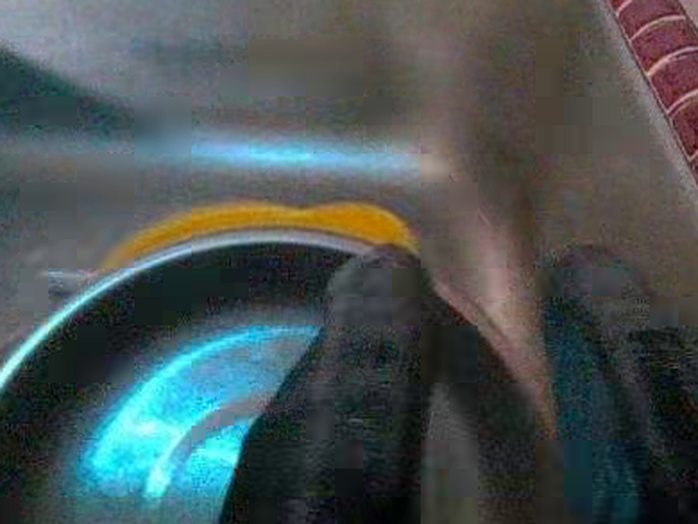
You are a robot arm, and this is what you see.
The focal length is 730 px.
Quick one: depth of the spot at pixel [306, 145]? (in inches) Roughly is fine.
14 inches.
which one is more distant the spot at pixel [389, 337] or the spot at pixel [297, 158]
The spot at pixel [297, 158].
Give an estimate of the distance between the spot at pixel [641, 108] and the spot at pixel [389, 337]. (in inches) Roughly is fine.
6 inches.
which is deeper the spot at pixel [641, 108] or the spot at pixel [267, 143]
The spot at pixel [267, 143].
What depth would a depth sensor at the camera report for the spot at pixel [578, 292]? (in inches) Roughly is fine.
3 inches.
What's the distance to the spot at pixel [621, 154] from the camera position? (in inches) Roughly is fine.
9 inches.
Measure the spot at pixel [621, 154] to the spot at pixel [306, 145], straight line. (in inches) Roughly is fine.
7 inches.
